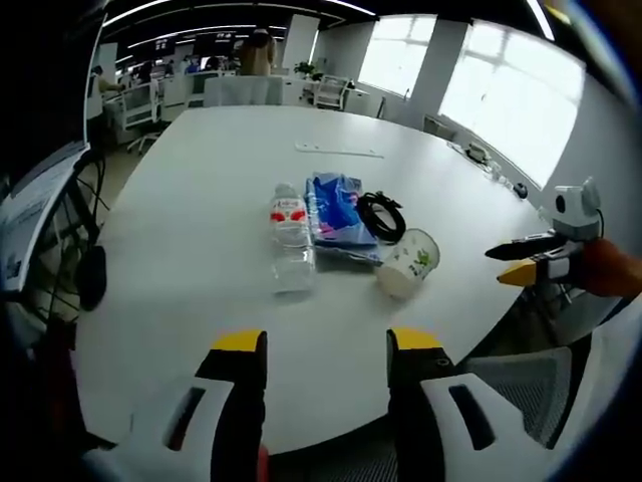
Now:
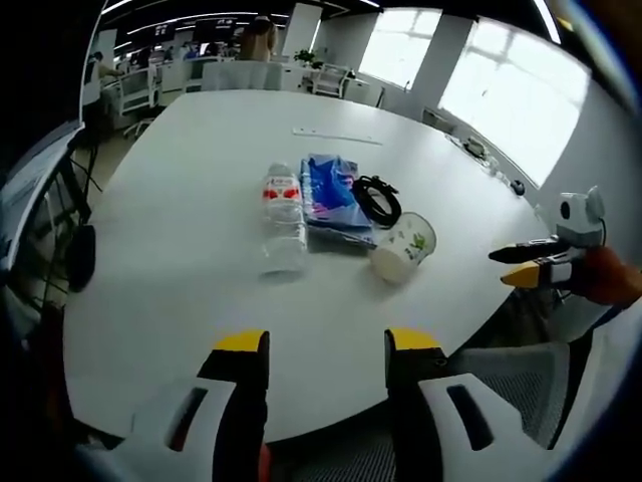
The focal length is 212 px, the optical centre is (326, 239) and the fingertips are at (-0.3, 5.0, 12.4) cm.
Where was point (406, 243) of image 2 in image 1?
[411, 260]
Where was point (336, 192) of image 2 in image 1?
[341, 211]
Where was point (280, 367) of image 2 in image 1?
[287, 381]
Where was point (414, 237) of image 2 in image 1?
[418, 253]
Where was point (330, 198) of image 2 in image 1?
[336, 217]
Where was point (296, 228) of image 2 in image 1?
[304, 250]
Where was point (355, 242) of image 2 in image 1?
[362, 260]
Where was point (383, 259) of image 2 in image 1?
[389, 276]
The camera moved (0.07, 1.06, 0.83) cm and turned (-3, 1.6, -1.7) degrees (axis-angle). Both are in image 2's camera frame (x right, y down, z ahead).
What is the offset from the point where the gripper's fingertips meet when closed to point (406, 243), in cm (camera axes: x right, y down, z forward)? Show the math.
In image 1: (411, 260)
Lens distortion: small
Without the rotation = (411, 260) rotated by (3, -1.6, 1.7) degrees = (403, 251)
Parallax in y = 251 − 243 = 8 px, too small to triangulate
Depth by eye ≈ 24.0 cm
Right of the camera ≈ 9.5 cm
Down from the camera ≈ 0.5 cm
From the fingertips = (right, down, depth) − fingertips = (9.5, 0.5, 24.0) − (-0.3, 5.0, 12.4) = (9.8, -4.5, 11.6) cm
Would closing now pinch that exact spot? no
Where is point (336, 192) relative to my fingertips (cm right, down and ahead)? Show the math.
In image 1: (341, 211)
Lens distortion: small
Without the rotation = (341, 211) rotated by (3, -1.6, 1.7) degrees = (336, 200)
Parallax in y = 200 − 192 = 8 px, too small to triangulate
Depth by eye ≈ 29.7 cm
Right of the camera = (x − centre x) × depth / focal length = (336 − 326) × 29.7 / 212 = 1.4 cm
Down from the camera = (y − centre y) × depth / focal length = (192 − 239) × 29.7 / 212 = -6.6 cm
From the fingertips = (right, down, depth) − fingertips = (1.4, -6.6, 29.7) − (-0.3, 5.0, 12.4) = (1.7, -11.6, 17.3) cm
Would closing now pinch that exact spot? no
